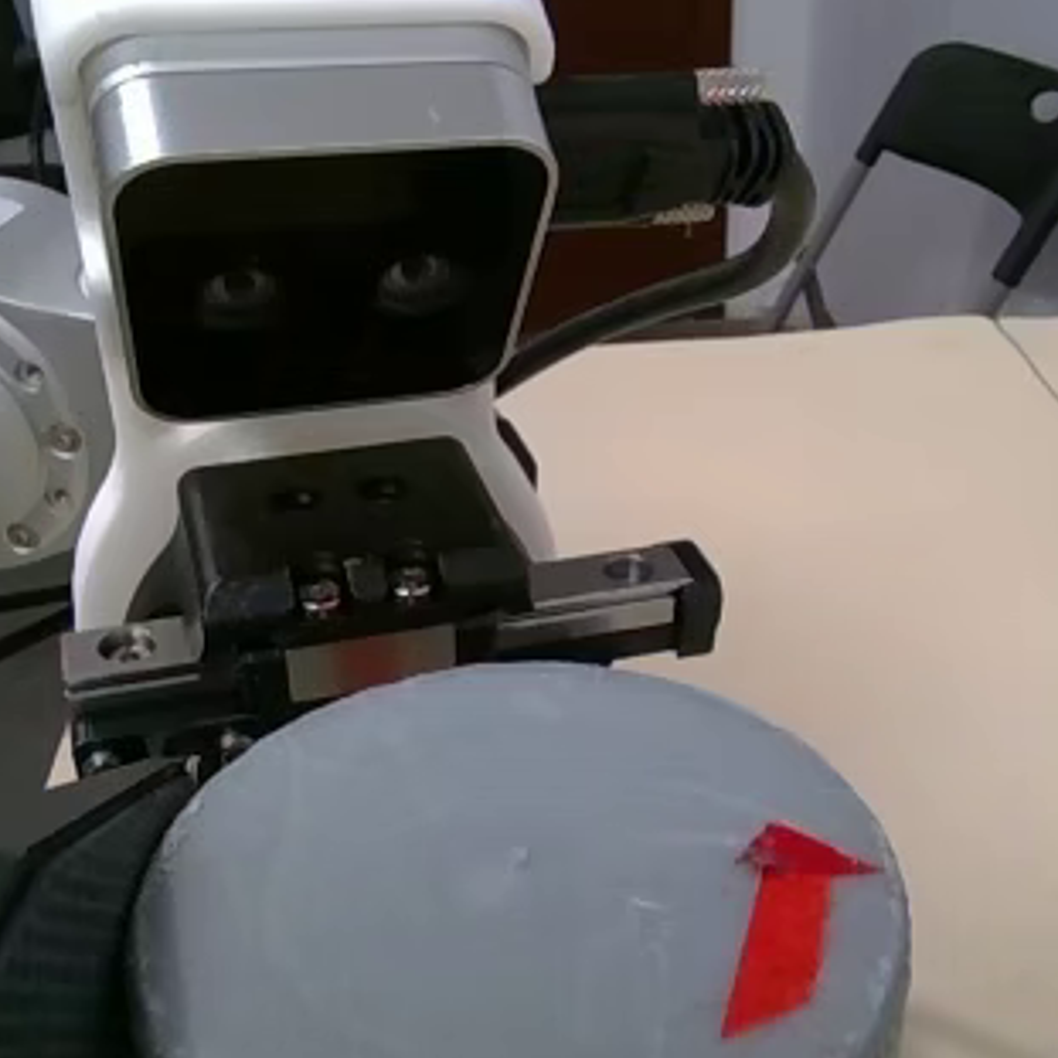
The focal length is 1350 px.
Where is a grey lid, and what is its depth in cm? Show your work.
Pixel: (437, 940)
Endpoints: (145, 1044), (904, 922)
Size in the image = sqrt((904 - 145)^2 + (1044 - 922)^2) = 769 px
Physical size: about 4.4 cm
Depth = focal length * physical size / size in the image = 1350 * 4.4 / 769 = 7.7 cm
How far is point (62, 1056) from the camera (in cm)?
7.2
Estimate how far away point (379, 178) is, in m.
0.119
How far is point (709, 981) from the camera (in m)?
0.074
